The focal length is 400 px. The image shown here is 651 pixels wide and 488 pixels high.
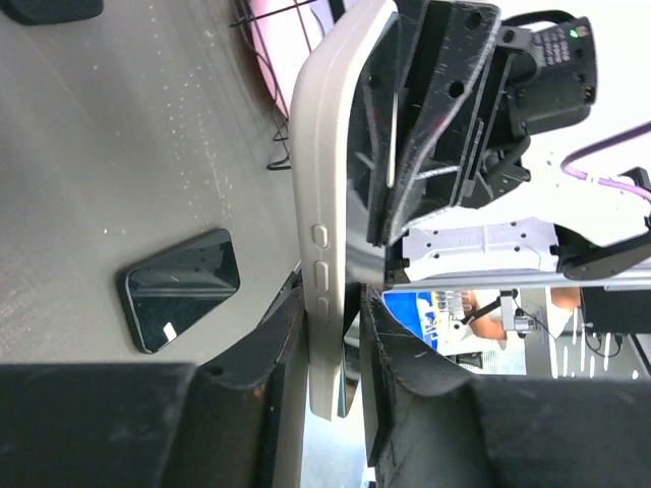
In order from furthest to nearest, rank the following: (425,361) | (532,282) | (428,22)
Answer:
(532,282) > (428,22) > (425,361)

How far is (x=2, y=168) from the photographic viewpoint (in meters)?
0.229

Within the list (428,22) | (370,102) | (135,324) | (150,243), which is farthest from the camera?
(150,243)

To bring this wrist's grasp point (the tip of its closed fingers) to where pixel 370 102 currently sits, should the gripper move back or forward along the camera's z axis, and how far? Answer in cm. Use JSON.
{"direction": "forward", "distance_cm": 2.0}

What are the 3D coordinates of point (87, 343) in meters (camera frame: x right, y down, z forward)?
(-0.167, 0.068, 0.271)

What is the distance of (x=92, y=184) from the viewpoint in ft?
0.929

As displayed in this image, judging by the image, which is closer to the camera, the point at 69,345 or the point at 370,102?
the point at 370,102

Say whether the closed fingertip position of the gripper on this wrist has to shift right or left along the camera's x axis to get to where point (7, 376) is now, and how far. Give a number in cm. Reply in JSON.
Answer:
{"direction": "left", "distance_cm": 2.9}

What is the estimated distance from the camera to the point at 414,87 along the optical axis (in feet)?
0.641

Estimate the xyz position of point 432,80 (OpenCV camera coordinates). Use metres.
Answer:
(0.047, -0.076, 0.183)

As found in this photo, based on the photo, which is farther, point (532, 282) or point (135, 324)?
point (532, 282)

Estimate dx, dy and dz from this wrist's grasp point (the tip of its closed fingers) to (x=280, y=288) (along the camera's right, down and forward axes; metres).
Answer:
(-0.068, 0.038, 0.377)

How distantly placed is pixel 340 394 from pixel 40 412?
0.107 m

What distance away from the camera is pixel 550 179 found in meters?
0.380

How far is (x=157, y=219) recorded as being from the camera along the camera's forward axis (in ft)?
1.109

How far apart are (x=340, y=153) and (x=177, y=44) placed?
0.364m

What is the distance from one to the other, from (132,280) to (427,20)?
263 millimetres

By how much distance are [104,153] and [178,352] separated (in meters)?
0.176

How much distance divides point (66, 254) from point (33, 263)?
0.022 metres

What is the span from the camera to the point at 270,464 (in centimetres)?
6.3

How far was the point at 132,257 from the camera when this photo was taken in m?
0.312

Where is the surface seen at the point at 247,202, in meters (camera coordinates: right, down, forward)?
(-0.099, -0.050, 0.475)

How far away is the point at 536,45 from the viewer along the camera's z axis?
9.79 inches

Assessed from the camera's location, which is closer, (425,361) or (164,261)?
(425,361)

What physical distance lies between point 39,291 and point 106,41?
19.5 centimetres

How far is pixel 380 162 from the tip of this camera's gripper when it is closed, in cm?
6.2

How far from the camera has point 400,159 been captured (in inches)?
6.82
